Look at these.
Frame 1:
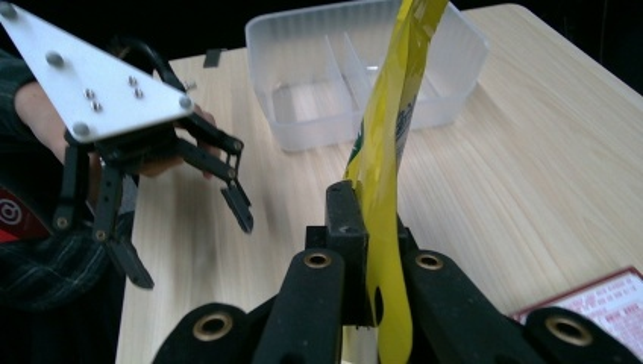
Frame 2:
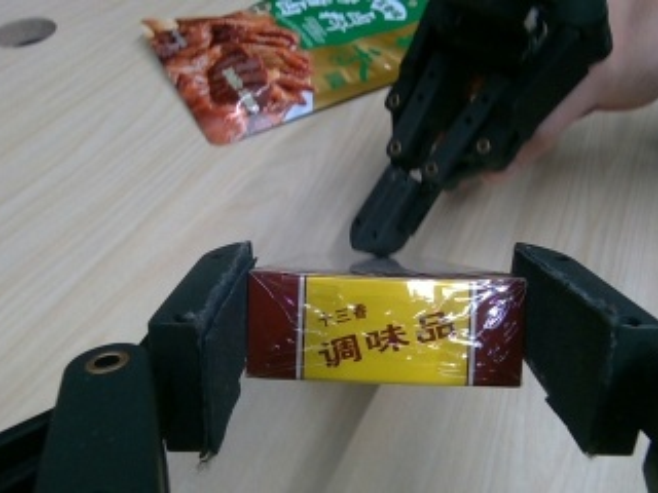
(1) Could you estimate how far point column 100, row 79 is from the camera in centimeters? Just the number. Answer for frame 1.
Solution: 17.0
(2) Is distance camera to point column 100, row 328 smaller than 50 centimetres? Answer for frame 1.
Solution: yes
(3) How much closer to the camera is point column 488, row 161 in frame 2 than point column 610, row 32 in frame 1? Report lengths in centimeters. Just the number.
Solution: 93.9
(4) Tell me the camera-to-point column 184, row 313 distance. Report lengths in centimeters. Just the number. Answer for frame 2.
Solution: 6.9
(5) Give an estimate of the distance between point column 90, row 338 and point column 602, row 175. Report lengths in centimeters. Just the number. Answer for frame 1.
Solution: 55.1
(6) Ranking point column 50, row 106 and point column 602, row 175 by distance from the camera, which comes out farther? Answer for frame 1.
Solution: point column 602, row 175
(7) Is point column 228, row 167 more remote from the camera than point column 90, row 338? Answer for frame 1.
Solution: no
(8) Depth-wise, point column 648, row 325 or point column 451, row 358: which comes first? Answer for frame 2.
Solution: point column 648, row 325
